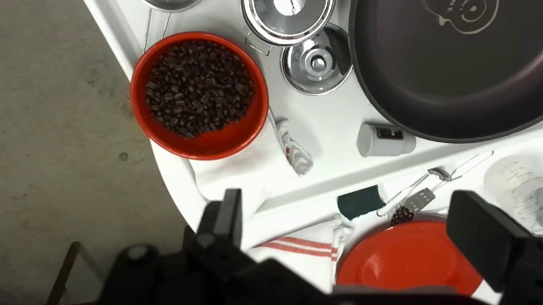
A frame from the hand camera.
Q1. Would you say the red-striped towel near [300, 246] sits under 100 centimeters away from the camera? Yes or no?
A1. yes

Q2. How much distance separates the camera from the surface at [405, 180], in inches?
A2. Looks like 23 inches.

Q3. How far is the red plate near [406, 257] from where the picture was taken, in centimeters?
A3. Depth: 64 centimeters.

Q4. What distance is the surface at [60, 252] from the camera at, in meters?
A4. About 1.61 meters.

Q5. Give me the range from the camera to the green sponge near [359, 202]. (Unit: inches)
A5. I'd estimate 22 inches.

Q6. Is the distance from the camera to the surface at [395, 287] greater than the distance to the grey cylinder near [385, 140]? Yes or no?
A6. yes

